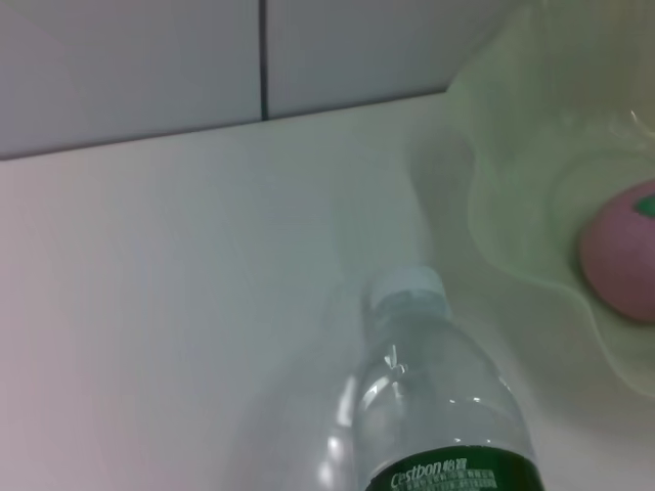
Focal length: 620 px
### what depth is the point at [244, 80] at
30.9 cm.

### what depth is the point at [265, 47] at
29.5 cm.

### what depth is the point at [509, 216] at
31.3 cm.

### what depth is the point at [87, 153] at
31.7 cm.

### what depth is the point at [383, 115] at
34.2 cm.

